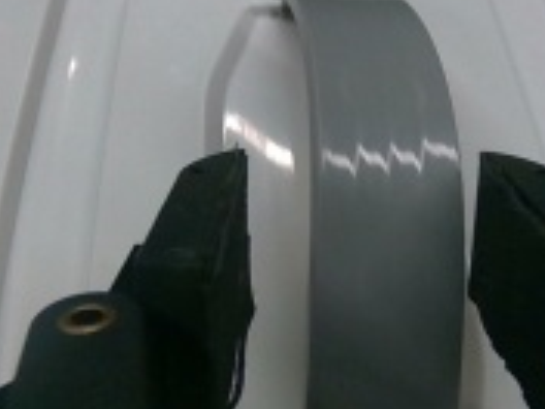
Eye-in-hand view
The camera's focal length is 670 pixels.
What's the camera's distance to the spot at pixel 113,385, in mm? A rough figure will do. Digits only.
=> 61
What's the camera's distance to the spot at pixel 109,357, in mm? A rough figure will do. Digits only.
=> 65
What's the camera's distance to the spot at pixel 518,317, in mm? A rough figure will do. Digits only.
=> 88
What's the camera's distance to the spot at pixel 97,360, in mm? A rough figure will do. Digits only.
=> 65
